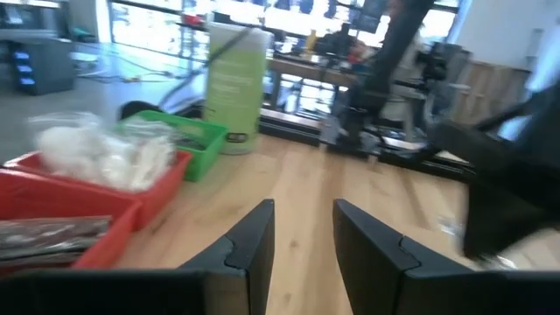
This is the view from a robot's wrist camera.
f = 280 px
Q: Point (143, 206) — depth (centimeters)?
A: The depth is 29.1 cm.
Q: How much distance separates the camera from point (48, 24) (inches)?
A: I'd estimate 126.8 in.
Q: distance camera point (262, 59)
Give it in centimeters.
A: 46.5 cm from the camera.
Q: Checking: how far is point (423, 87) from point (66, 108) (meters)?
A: Best guess: 3.132 m.
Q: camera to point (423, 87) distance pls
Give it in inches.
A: It's about 69.6 in away.
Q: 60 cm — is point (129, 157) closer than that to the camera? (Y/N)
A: Y
